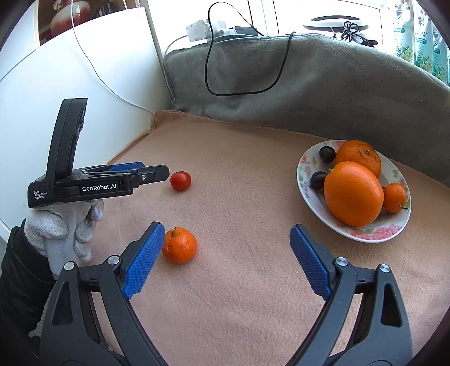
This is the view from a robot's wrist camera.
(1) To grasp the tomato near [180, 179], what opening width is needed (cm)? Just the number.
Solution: 3.3
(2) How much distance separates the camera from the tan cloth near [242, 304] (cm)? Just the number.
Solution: 13.2
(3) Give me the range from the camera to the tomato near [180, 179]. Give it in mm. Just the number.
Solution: 258
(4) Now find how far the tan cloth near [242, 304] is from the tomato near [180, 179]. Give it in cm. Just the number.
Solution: 19.2
